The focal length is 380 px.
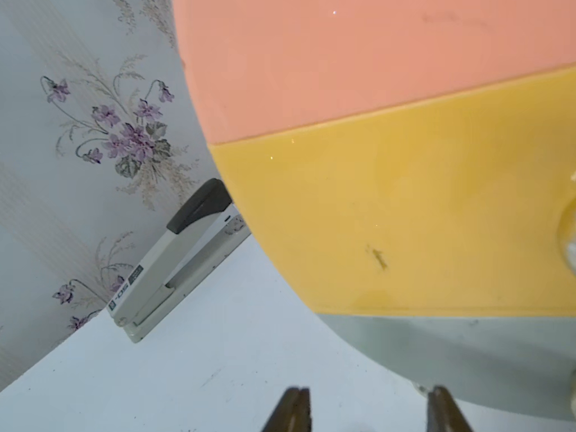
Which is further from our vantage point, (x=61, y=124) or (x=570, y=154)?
(x=61, y=124)

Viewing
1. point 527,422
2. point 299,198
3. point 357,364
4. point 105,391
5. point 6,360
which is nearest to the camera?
point 299,198

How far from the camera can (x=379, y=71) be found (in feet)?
0.223

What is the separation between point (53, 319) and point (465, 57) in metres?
0.514

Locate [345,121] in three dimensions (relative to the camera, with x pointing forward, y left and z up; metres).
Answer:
(0.076, -0.012, 0.018)

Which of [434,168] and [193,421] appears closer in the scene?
[434,168]

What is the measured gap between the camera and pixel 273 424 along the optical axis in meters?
0.084

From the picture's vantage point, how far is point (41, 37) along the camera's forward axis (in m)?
0.395

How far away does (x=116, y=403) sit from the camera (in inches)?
13.12

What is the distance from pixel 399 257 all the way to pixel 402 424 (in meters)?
0.157

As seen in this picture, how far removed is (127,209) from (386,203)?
44.0 cm

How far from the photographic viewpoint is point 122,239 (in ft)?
1.582

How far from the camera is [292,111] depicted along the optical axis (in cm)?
8.3

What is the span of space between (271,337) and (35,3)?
1.169 ft

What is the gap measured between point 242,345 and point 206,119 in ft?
0.783

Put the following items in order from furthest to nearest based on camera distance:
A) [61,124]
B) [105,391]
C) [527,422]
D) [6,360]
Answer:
[6,360] > [61,124] > [105,391] > [527,422]

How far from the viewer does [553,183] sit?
0.198 ft

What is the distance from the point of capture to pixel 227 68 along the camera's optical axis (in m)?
0.088

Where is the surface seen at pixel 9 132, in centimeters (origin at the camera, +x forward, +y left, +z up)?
(40.7, 25.5, 7.6)

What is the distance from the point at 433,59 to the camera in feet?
0.202

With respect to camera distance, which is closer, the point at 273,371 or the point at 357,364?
the point at 357,364

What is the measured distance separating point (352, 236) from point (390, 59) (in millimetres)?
42

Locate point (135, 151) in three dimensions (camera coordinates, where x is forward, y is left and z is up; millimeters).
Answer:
(460, 166, 70)
